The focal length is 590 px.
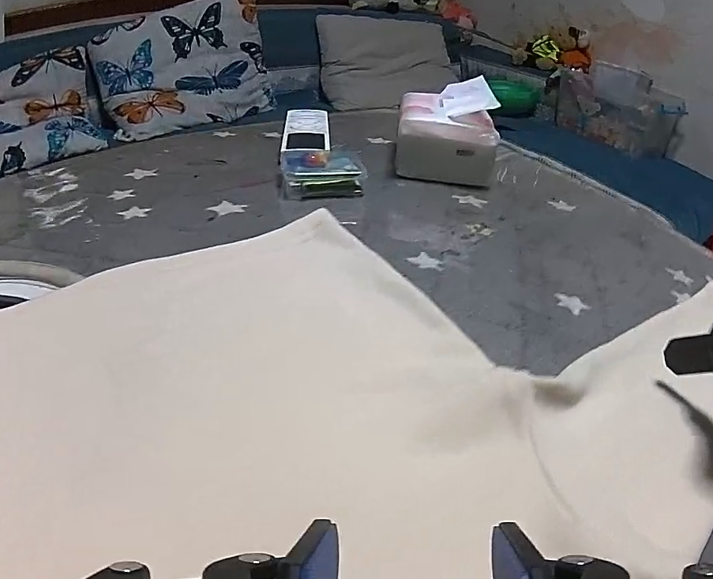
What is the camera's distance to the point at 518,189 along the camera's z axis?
1.703 ft

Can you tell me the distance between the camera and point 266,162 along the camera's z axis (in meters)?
0.528

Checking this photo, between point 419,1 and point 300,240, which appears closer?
point 300,240

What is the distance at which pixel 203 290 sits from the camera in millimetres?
318

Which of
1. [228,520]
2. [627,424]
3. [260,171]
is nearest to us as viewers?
[228,520]

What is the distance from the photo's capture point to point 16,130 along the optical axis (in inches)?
58.63

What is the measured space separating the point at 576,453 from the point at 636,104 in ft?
6.495

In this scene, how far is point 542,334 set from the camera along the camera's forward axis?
31.1 cm

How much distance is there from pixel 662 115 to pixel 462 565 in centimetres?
208.9

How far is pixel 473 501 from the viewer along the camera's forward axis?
7.80 inches

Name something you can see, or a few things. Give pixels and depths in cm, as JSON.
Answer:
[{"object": "small packet", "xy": [324, 178], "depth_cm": 45.4}, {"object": "white remote", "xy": [304, 133], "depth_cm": 56.9}, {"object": "tissue box", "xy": [448, 149], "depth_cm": 49.3}, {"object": "grey star-patterned table", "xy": [539, 248], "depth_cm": 41.0}]

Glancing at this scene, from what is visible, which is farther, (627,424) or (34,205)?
(34,205)

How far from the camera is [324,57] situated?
2179 millimetres

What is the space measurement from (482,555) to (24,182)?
0.513 metres

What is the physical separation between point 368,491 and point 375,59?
7.377 feet

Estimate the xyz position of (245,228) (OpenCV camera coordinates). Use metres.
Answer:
(-0.077, -0.043, 0.403)

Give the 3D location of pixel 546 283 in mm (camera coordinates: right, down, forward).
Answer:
(121, -6, 366)

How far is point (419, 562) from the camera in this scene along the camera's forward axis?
0.578 ft
